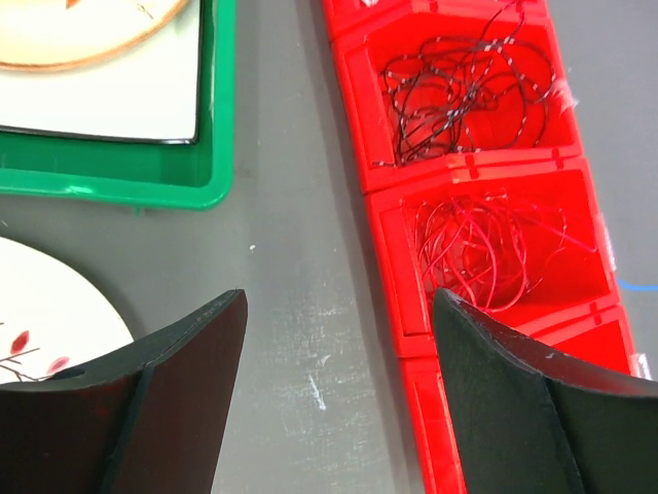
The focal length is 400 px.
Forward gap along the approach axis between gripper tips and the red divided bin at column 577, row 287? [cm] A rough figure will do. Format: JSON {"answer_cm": 11}
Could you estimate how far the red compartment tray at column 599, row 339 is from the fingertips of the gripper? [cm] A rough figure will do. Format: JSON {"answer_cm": 28}
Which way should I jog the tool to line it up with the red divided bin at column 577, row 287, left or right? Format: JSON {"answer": "right"}
